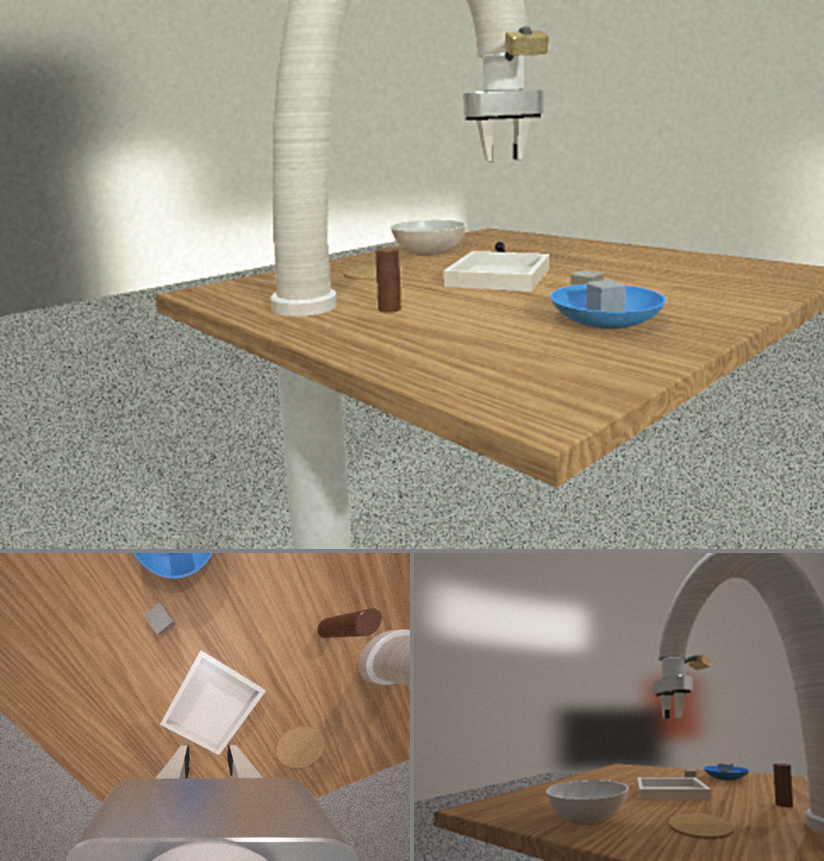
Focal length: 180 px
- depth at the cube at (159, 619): 0.269 meters
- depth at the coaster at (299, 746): 0.371 meters
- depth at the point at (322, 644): 0.306 meters
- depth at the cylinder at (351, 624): 0.226 meters
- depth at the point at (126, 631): 0.306 meters
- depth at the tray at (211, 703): 0.344 meters
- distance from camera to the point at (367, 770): 0.393 meters
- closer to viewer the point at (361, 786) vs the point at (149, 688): The point at (149, 688)
